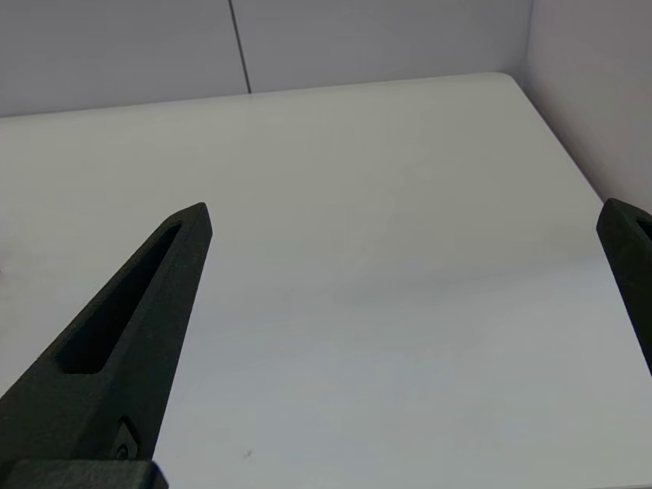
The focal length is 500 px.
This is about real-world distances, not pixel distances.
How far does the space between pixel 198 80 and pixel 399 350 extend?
523mm

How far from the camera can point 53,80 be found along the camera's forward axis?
705mm

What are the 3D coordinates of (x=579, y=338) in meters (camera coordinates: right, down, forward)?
(0.166, 0.061, 0.319)

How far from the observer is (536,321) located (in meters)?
0.334

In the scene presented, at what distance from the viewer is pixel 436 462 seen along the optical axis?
0.268 meters

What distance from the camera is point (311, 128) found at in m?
0.603

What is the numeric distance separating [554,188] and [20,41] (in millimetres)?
680

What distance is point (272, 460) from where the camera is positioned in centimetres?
28.2

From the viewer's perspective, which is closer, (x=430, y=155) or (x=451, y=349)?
(x=451, y=349)

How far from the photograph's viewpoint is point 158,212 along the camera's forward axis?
19.53 inches

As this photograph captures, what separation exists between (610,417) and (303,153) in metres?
0.392

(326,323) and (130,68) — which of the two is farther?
(130,68)

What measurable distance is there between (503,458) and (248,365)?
0.167 m

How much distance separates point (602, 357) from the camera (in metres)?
0.305

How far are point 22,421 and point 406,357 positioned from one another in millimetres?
276

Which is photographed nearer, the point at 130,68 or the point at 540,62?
the point at 540,62

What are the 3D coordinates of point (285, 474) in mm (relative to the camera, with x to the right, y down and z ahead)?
(-21, 125, 275)

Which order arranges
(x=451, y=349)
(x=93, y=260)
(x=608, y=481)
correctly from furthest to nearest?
1. (x=93, y=260)
2. (x=451, y=349)
3. (x=608, y=481)

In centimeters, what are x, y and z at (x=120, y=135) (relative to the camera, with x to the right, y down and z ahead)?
(-25.6, -13.6, 64.3)

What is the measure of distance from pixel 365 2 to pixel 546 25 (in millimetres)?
223

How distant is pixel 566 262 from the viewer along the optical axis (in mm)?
375

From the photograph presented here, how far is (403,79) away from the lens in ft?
2.267

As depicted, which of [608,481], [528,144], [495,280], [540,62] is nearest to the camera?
[608,481]
